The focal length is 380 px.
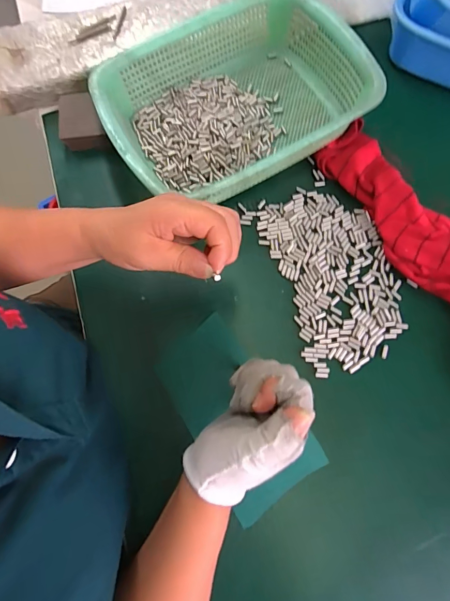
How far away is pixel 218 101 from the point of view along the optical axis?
0.475 m

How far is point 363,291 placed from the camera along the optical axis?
419 millimetres

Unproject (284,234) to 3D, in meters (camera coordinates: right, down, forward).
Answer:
(0.072, -0.081, 0.440)

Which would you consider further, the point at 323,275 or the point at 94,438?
the point at 323,275

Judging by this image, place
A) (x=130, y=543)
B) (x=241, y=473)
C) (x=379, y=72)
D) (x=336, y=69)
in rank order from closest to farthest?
(x=241, y=473), (x=130, y=543), (x=379, y=72), (x=336, y=69)

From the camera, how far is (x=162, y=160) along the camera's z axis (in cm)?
45.4

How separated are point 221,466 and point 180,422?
11.2 cm

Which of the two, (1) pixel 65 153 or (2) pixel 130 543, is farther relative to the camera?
(1) pixel 65 153

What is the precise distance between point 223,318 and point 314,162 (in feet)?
0.760

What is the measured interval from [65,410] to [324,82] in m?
0.477

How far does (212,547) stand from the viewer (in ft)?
1.023

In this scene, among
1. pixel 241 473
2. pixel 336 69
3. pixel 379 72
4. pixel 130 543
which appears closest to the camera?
pixel 241 473

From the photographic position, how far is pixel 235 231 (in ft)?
1.009

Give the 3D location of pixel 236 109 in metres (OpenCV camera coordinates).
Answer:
(0.017, -0.249, 0.470)

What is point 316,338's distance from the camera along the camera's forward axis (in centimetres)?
40.5

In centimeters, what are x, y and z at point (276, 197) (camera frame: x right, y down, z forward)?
(6.6, -12.9, 45.4)

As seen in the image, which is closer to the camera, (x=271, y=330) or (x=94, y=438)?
(x=94, y=438)

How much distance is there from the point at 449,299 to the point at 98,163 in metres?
0.446

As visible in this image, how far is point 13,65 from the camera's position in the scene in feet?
1.506

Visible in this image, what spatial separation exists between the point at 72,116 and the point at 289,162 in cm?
27.2

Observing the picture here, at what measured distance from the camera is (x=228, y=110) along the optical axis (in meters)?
0.466

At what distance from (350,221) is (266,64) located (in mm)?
253

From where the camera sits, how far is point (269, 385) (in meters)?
0.291
